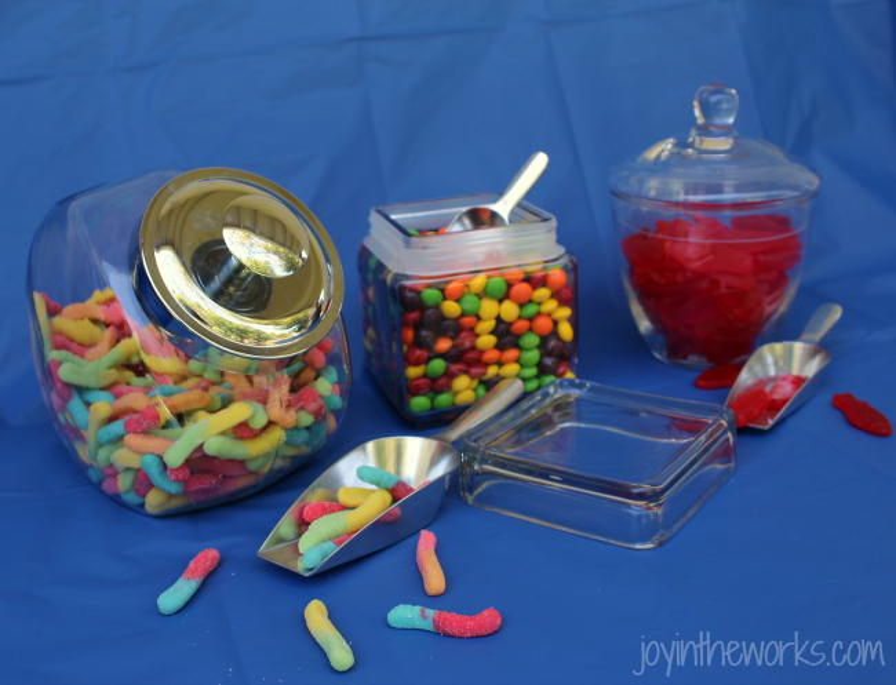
Q1. Tell me which of the glass apothecary jar at (188, 336) and the surface at (717, 361) is more distant from the lens.
A1. the surface at (717, 361)

Q2. Say the depth of the surface at (57, 93).
A2. 94.3cm

Q3. Give the 3D distance separating the gold metal lid at (240, 265) and the metal candy scoop at (401, 463).
A3. 14.8cm

Q4. i need the depth for the gold metal lid at (240, 265)
A4. 68.9cm

Q5. What's the depth of the metal candy scoop at (401, 463) in this frame?
A5. 74.6cm

Q6. Tell me how far into the scene the surface at (262, 262) sits, measured from the camera.
A6. 69.3cm

Q7. What's the depth to the surface at (407, 297)?
A7. 79.1cm

